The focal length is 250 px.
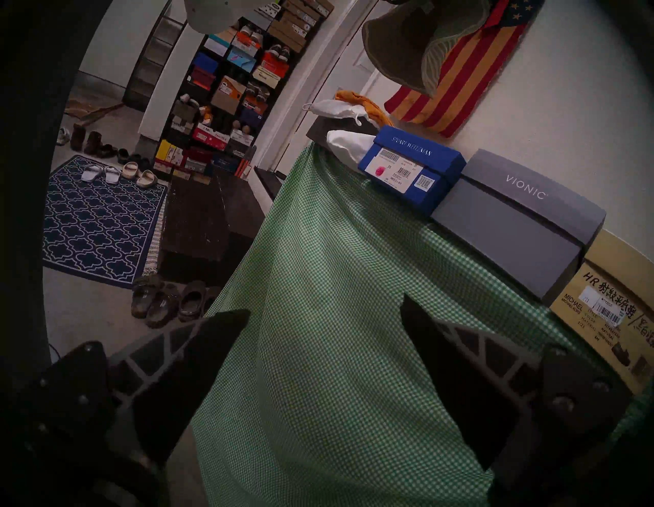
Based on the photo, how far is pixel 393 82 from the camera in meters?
0.97

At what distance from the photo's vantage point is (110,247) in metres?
1.07

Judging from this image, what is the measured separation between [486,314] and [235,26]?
2272 mm

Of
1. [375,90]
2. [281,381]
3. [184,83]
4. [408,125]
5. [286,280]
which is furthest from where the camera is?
[184,83]

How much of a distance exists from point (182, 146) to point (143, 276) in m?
1.33

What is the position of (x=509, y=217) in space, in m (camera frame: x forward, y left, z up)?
(0.270, -0.219, 0.036)

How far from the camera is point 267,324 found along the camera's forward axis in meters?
0.53

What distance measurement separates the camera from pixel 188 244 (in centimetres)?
118.6

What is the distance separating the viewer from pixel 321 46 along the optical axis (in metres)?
1.64

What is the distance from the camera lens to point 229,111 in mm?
1885

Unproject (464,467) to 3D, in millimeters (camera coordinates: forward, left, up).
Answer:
(222, -158, -246)

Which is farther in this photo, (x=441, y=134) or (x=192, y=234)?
(x=192, y=234)

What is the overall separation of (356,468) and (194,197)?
1.74 metres

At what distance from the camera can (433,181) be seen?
0.33 m

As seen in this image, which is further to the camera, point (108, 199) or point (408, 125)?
point (108, 199)

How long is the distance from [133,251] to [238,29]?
1.71 meters

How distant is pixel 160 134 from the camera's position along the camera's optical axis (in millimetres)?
1927

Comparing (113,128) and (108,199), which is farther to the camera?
(113,128)

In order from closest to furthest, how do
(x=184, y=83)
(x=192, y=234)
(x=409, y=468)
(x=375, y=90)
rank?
(x=409, y=468)
(x=375, y=90)
(x=192, y=234)
(x=184, y=83)

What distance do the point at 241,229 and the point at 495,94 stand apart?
115.3 cm

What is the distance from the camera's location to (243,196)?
5.328ft

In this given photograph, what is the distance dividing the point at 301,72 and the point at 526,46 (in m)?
1.60

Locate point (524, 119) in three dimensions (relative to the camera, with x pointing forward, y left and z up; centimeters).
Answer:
(55.0, -52.6, 33.6)
